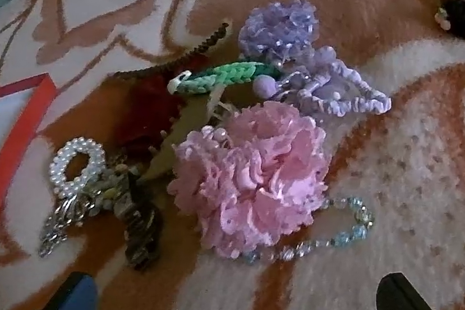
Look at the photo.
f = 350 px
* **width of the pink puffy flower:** 8.2 centimetres
